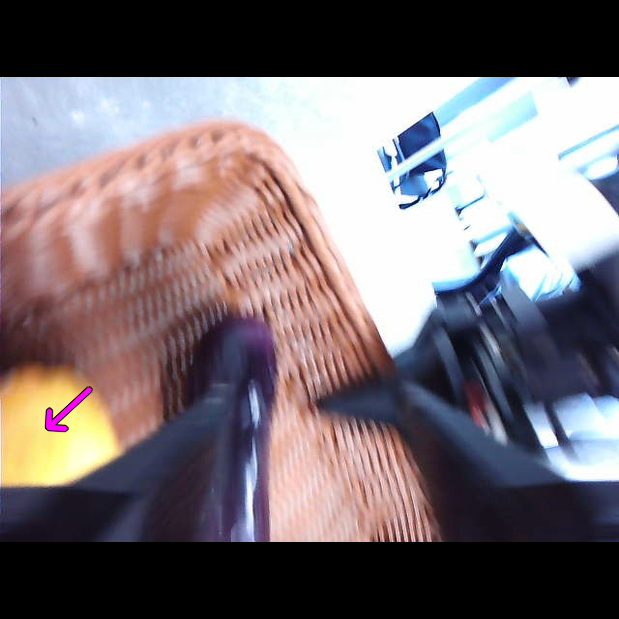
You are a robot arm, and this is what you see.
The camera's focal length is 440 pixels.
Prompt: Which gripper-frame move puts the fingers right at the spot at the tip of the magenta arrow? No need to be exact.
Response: left by 11 cm, down by 4 cm and forward by 4 cm

